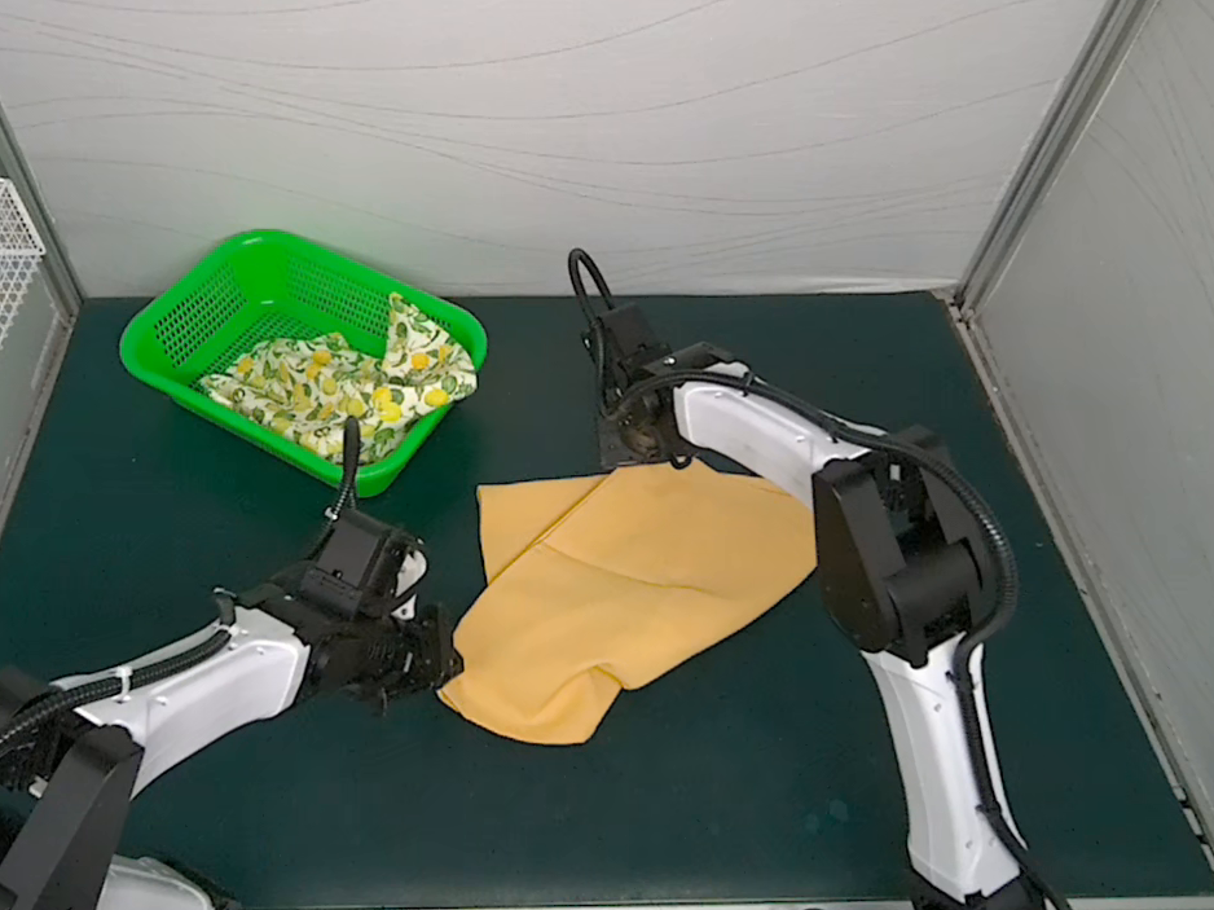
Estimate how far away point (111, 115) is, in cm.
105.9
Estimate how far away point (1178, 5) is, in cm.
92.6
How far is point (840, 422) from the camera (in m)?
0.66
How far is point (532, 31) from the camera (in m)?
0.97
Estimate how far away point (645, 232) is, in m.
1.21
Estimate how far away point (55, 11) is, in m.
0.96
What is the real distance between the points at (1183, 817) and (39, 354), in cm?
132.0
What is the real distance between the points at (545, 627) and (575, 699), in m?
0.07
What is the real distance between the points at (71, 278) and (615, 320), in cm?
75.2
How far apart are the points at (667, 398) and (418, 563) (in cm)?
24.3
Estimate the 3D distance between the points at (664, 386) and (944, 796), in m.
0.35
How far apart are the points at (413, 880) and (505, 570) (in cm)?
29.3
